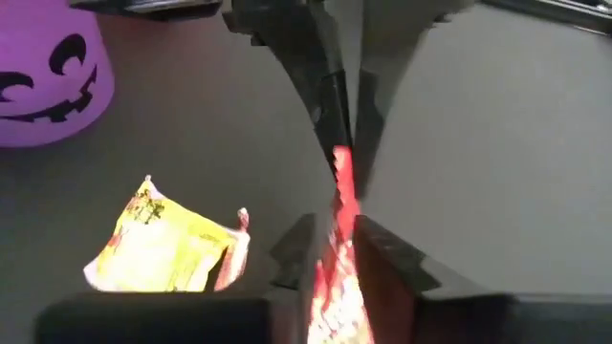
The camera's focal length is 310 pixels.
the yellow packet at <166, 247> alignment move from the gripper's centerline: 10.0 cm left, 5.6 cm down
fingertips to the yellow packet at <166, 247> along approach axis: 6.9 cm
